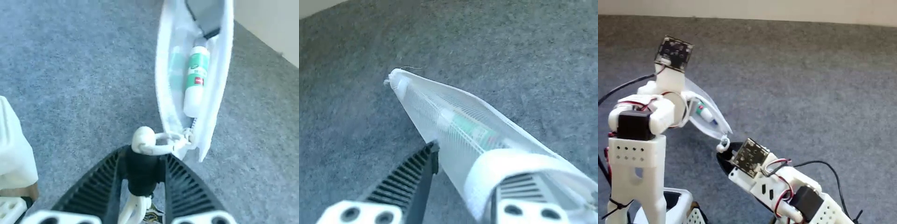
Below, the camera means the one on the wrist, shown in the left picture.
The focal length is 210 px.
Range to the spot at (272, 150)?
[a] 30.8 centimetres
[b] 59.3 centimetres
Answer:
a
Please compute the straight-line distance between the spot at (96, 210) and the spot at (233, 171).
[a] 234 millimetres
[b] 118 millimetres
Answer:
a
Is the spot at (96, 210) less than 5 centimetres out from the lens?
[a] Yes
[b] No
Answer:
b
